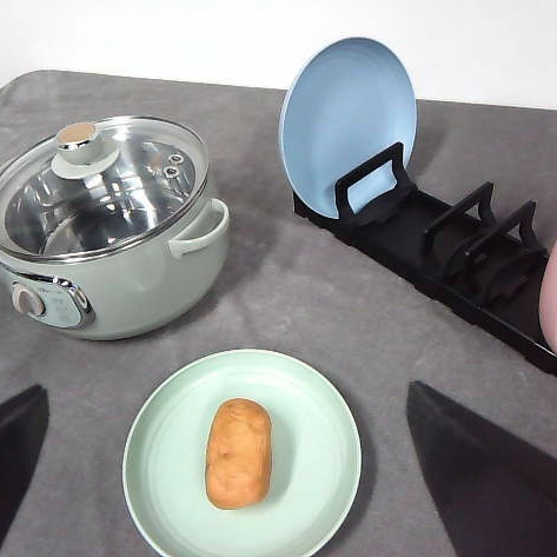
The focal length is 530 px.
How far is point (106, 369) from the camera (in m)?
0.559
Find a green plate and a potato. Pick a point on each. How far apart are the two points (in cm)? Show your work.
Green plate: at (305, 506), depth ≈ 42.5 cm
Potato: at (239, 457), depth ≈ 41.4 cm
Difference in the image plane ≈ 6.8 cm
Depth difference = 42.5 - 41.4 = 1.1 cm
Distance = √(difference in the image plane² + depth difference²) = √(6.8² + 1.1²) = 6.9 cm
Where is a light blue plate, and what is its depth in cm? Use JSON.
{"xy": [350, 104], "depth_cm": 62.8}
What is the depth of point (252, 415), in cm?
44.0
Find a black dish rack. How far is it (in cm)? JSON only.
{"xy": [465, 262], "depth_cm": 54.1}
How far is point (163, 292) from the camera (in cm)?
52.5
